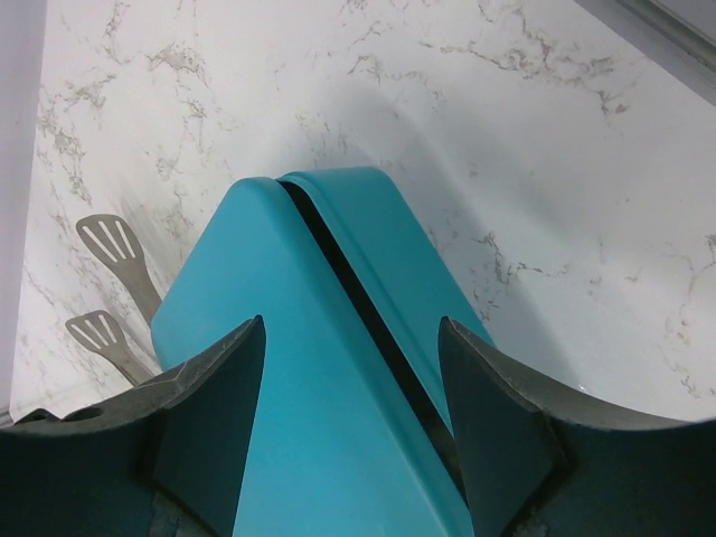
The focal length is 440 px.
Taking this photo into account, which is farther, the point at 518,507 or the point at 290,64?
the point at 290,64

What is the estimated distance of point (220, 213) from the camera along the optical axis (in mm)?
204

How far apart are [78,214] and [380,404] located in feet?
1.487

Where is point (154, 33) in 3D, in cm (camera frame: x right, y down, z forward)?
(-14.8, -17.4, 31.8)

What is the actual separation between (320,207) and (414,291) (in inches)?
2.03

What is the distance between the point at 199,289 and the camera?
235 millimetres

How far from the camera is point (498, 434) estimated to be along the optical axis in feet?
0.294

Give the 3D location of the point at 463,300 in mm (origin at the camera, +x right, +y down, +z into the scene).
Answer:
(51, 15, 207)

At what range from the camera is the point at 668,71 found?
14.8 cm

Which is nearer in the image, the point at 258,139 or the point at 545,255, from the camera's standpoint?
the point at 545,255

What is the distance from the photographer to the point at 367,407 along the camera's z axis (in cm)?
16.3

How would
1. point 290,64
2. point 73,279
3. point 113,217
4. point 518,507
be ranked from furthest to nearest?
point 73,279 → point 113,217 → point 290,64 → point 518,507

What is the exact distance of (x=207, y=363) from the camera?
0.104 metres

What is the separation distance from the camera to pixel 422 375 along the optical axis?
160 millimetres

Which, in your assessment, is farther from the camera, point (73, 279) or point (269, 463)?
point (73, 279)

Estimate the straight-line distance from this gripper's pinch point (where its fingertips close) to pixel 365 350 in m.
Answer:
0.018

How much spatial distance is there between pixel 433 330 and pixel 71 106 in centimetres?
44.1

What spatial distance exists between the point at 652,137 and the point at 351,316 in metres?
0.126

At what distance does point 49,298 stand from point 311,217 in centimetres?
57.8

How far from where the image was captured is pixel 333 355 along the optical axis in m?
0.169

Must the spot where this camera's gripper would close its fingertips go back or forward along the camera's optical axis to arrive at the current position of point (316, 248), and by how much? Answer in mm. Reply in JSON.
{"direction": "forward", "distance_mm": 24}

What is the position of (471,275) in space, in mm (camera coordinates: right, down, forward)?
(55, 3, 208)

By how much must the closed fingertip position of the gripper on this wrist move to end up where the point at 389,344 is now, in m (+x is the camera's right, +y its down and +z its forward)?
(0.015, 0.007, 0.017)

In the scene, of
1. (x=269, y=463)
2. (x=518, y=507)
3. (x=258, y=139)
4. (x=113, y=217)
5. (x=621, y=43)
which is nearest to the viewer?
(x=518, y=507)

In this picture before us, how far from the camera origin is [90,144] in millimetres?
419

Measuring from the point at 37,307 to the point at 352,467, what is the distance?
648 mm

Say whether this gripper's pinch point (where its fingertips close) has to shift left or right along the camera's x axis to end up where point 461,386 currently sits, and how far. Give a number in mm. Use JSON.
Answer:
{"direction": "right", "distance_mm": 31}
